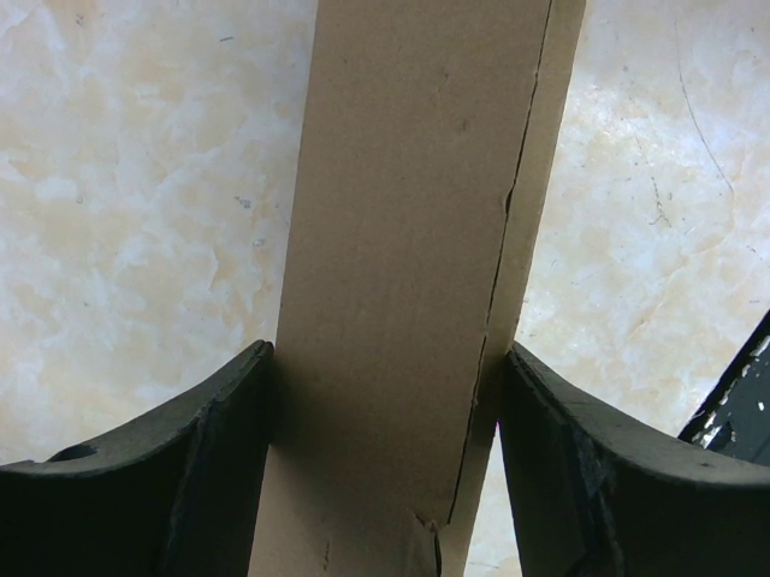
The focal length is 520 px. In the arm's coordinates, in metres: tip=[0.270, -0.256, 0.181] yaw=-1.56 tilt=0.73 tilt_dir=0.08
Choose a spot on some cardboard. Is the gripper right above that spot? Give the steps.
Cardboard: pixel (439, 72)
Spot straight below the gripper: (386, 355)
Offset right in the picture ≈ 0.013 m
Offset up in the picture ≈ 0.067 m
Picture right, in the arm's axes = (cos(yaw), sin(yaw)) = (cos(-1.56), sin(-1.56)) = (0.011, -1.000)
Picture up, in the arm's axes = (-sin(yaw), cos(yaw)) = (1.000, 0.011)
Move = offset right · picture right + offset up · picture up = 0.013 · (0.011, -1.000) + 0.067 · (1.000, 0.011) = (0.067, -0.012) m
New position = tip + move = (0.270, -0.256) + (0.067, -0.012) = (0.337, -0.268) m
Distance to move = √(0.067² + (-0.012)²) = 0.068 m
Lined up (within 0.02 m)? 0.068 ≥ 0.02, so no
